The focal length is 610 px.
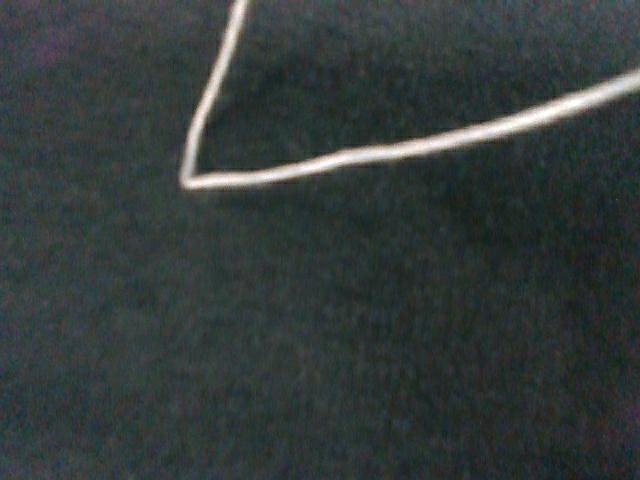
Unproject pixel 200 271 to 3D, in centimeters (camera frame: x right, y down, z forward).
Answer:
(-1.2, 0.3, 6.3)

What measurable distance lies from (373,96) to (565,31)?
0.066 ft

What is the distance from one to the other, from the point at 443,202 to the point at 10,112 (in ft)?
0.149

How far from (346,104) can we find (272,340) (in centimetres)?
2.5

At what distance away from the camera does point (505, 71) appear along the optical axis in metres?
0.062

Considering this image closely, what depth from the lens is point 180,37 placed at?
0.206 feet

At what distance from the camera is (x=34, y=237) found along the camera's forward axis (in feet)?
0.208

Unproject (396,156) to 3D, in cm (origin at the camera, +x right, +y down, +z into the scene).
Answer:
(0.8, -0.9, 6.2)

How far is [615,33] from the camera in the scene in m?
0.062

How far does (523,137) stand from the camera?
6.2 centimetres

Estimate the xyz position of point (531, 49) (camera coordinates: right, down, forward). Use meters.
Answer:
(0.021, -0.019, 0.062)

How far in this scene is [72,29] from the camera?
0.063 m

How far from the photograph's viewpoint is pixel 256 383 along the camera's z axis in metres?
0.063

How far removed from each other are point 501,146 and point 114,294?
42mm

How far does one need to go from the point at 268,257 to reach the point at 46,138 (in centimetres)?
2.6

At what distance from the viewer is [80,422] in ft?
0.208

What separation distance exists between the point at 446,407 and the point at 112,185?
4.1cm

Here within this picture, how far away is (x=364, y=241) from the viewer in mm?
62
